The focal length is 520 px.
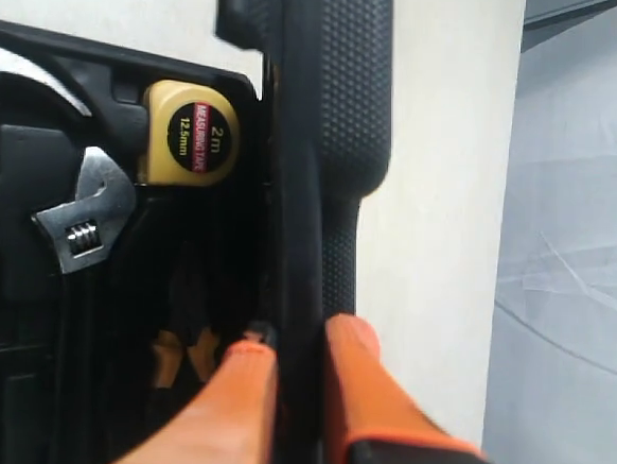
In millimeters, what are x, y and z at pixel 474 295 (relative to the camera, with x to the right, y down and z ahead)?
(182, 69, 578)

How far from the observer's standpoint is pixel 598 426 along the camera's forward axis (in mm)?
547

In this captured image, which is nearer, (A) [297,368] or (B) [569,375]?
(A) [297,368]

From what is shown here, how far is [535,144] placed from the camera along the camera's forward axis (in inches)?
26.46

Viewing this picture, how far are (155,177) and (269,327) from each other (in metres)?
0.091

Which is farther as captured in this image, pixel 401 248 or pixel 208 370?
pixel 401 248

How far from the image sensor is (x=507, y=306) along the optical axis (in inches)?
25.60

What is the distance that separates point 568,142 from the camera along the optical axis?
0.641 metres

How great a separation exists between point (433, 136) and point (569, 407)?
1.068ft

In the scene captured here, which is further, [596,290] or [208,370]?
[596,290]

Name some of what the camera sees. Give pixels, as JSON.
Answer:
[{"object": "adjustable wrench", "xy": [86, 224]}]

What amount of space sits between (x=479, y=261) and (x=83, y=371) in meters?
0.483

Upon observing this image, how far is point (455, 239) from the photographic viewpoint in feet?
1.812

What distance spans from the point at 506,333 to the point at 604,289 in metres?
0.123

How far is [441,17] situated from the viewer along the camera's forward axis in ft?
1.742

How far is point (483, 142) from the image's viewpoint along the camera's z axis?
590 mm

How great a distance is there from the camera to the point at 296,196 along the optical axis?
108 mm

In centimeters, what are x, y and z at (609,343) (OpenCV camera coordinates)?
(31.4, 11.6, 55.9)
